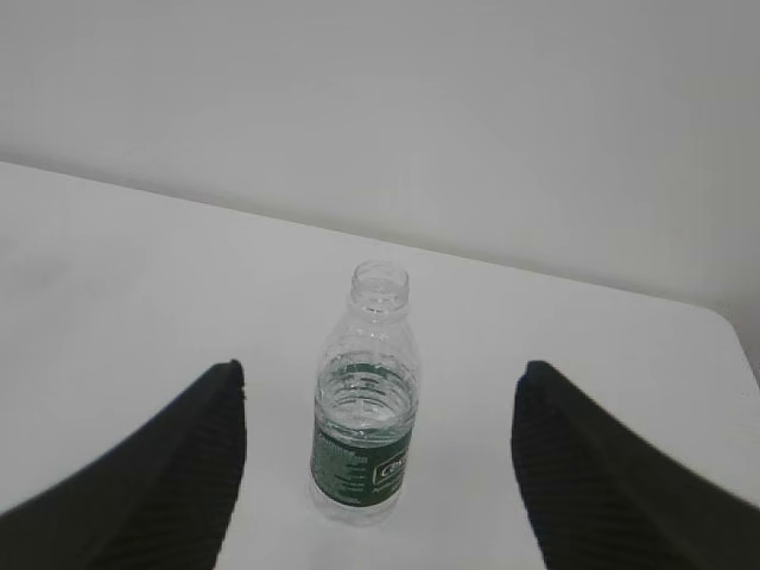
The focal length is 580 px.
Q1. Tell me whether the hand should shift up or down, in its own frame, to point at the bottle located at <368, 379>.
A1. down

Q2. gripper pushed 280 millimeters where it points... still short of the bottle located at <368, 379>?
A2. no

